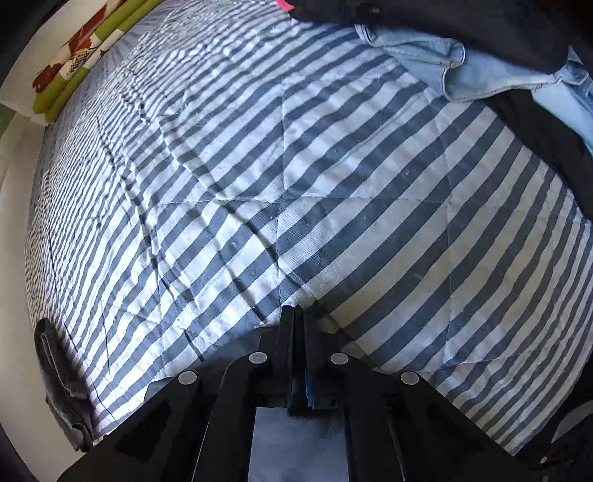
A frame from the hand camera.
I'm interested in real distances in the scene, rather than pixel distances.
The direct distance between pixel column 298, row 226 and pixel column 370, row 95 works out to 11.2 centimetres.
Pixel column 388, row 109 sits 13.0 centimetres from the camera.
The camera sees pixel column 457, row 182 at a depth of 11.5 centimetres.
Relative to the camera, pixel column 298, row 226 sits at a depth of 13.6 centimetres.
